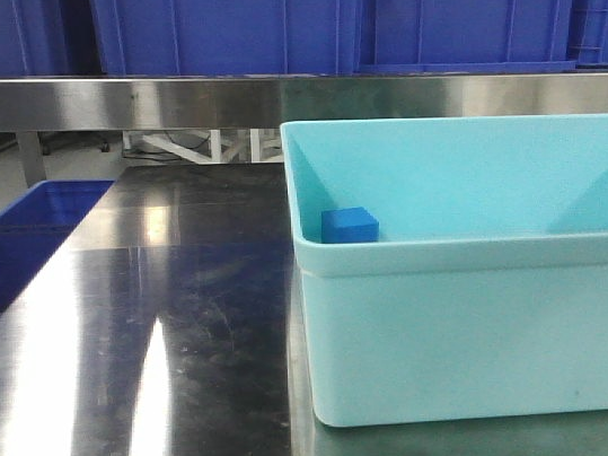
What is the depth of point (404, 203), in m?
0.467
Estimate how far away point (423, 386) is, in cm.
26.1
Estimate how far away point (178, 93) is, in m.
0.649
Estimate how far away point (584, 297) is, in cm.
25.0
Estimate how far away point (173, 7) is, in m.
0.692
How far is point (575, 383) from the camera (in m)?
0.269
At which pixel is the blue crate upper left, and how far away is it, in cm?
(14, 20), 66.1 cm
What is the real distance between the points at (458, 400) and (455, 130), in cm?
25.2
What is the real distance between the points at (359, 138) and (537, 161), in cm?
15.3
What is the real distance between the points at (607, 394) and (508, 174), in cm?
23.4
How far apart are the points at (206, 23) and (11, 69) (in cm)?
24.5
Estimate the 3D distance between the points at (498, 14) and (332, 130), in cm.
52.8
